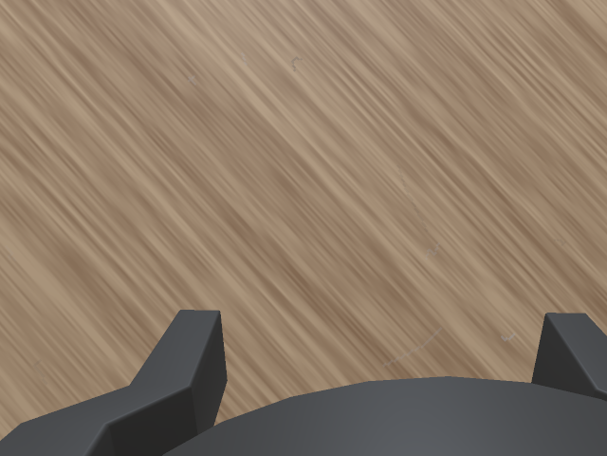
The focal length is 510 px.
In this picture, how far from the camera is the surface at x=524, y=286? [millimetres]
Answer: 148 millimetres
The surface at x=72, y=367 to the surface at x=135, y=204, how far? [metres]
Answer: 0.048 metres
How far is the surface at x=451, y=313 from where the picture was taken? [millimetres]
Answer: 147 millimetres
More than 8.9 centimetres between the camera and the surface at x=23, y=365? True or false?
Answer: true
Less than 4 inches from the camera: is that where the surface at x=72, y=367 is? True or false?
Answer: false
